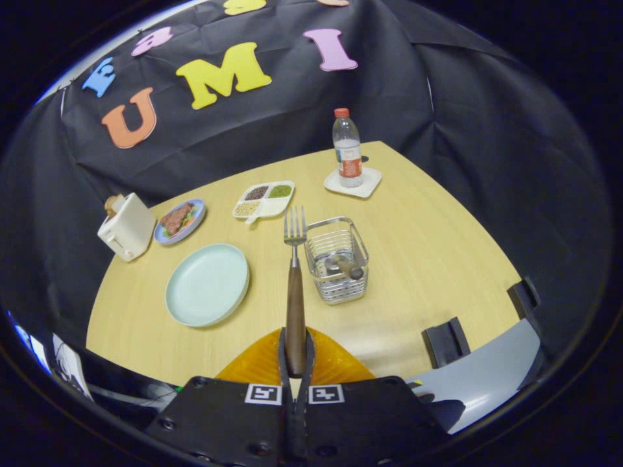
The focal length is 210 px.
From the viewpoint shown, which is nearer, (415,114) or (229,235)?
(229,235)

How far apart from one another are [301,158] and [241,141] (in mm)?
295

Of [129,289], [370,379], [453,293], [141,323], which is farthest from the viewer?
[129,289]

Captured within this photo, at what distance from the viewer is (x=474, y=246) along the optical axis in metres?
0.307

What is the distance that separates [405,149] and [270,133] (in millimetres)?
638

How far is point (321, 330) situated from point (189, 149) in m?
0.958

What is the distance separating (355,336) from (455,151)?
3.035ft

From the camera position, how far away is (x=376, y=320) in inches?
10.29

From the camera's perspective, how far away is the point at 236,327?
0.296 metres

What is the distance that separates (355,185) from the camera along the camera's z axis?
1.646ft

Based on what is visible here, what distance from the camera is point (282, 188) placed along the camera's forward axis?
57.7 cm

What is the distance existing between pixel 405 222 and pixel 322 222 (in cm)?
19.8

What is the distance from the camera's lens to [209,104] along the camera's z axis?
639 millimetres

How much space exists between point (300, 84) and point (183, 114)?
52.5 centimetres

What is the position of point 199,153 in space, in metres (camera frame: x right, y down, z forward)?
(-0.502, -0.423, 0.785)

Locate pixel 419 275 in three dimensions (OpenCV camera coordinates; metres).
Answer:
(0.174, 0.077, 0.298)

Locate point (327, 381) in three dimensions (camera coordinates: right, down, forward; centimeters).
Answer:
(0.8, 7.6, 7.0)

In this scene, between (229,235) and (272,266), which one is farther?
(229,235)

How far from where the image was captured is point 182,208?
1.985ft

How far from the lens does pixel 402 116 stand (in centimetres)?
73.8

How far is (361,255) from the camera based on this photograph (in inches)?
10.30

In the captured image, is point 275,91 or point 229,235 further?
point 275,91

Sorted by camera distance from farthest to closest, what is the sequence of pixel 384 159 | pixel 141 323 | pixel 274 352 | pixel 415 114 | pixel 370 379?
pixel 415 114, pixel 384 159, pixel 141 323, pixel 274 352, pixel 370 379
